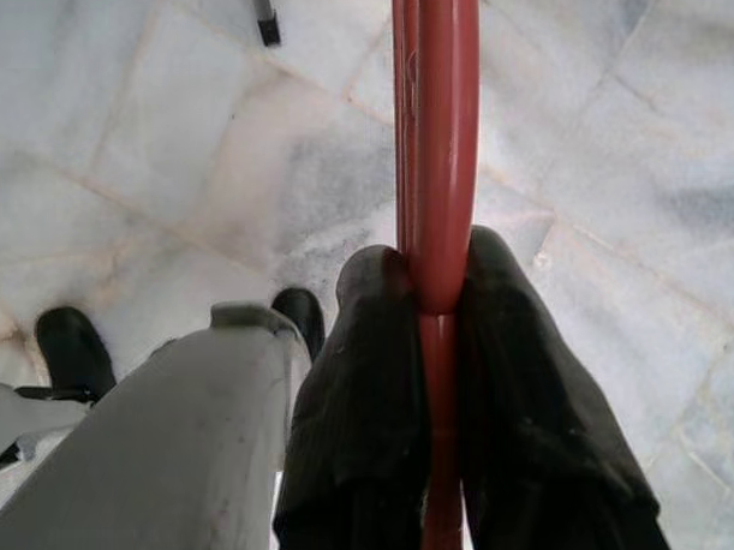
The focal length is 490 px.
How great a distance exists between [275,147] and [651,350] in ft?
1.86

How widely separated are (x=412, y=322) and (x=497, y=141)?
0.62m

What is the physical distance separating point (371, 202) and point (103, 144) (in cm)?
35.6

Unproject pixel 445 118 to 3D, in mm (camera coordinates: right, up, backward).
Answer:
(11, 22, -66)

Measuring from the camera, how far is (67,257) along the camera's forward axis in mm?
625

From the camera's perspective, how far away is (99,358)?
0.62m

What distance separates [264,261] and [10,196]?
0.34 metres

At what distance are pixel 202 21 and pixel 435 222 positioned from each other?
0.68 m

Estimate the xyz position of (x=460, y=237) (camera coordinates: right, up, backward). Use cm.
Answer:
(1.4, 0.6, -7.1)

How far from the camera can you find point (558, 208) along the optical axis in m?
0.64

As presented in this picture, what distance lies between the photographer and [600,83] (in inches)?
25.05

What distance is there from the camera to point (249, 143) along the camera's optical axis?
62.5 centimetres

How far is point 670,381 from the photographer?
0.65m

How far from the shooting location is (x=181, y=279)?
0.63m

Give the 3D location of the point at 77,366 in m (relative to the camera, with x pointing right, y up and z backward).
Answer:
(-0.361, -0.114, -0.600)

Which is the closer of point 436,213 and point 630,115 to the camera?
point 436,213

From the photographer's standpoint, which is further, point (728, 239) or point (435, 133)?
point (728, 239)

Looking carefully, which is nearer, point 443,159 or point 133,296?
point 443,159

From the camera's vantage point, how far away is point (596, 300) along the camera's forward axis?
65.1 centimetres

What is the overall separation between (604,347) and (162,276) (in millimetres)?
594

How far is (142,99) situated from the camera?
62.4cm
